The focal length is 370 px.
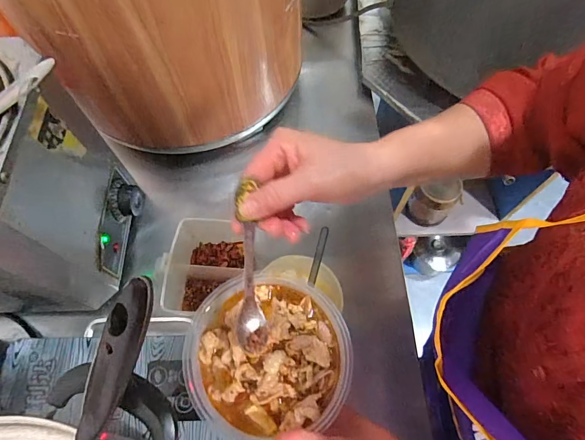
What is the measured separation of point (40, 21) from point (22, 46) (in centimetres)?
3.3

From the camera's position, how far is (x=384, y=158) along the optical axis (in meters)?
0.295

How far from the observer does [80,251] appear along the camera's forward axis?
558 millimetres

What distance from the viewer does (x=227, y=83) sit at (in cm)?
47.8

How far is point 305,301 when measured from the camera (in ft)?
1.145

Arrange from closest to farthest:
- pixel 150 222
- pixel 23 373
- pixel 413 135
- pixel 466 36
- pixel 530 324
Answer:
pixel 530 324, pixel 413 135, pixel 23 373, pixel 466 36, pixel 150 222

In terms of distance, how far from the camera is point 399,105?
616 millimetres

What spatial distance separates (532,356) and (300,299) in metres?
0.190

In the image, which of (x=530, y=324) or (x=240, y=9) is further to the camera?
(x=240, y=9)

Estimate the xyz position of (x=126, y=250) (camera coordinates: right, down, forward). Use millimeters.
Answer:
(-231, 43, 523)

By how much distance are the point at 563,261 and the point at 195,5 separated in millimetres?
395

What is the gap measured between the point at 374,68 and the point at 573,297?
1.708ft

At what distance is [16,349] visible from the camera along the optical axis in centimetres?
42.8

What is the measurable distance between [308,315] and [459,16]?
0.444m

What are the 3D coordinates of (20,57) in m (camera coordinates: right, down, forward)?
(-0.257, -0.153, 0.363)

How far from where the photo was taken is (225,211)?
609mm

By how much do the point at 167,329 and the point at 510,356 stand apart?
0.348 metres

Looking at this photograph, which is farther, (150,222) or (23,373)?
(150,222)

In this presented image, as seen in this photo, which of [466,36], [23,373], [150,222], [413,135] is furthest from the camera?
[150,222]

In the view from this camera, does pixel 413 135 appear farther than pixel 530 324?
Yes

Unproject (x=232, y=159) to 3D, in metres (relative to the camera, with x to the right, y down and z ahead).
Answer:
(-0.100, -0.100, 0.625)

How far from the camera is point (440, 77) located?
1.856 ft

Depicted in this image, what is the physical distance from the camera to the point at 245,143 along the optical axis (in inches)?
24.55
